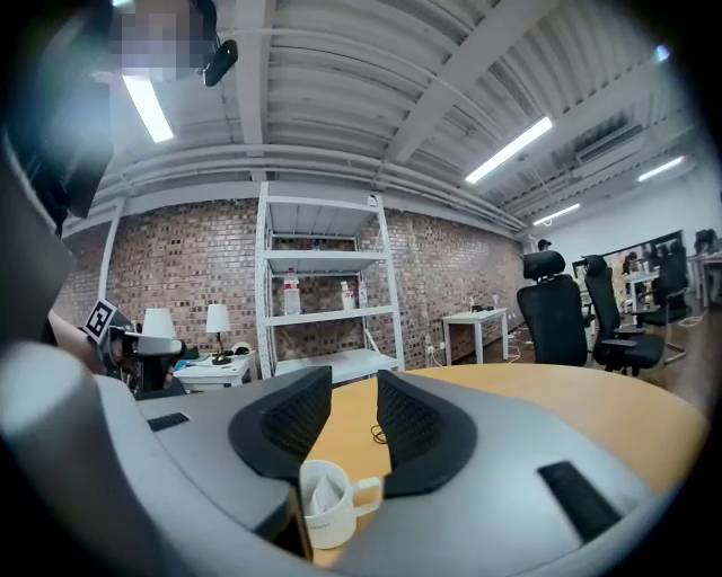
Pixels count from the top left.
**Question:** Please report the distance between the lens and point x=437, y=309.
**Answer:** 2.096 meters

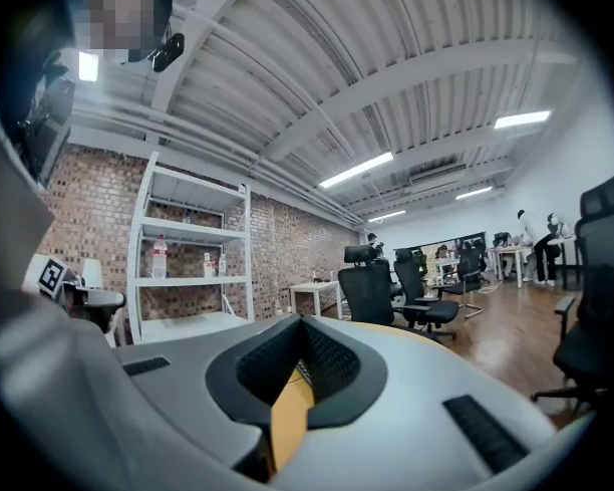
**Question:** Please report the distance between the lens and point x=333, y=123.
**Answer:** 1.355 meters

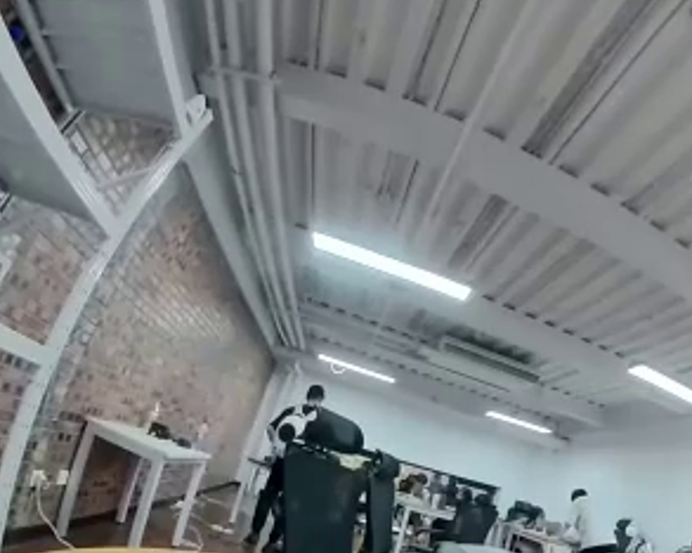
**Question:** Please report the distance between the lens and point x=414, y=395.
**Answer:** 4.107 meters

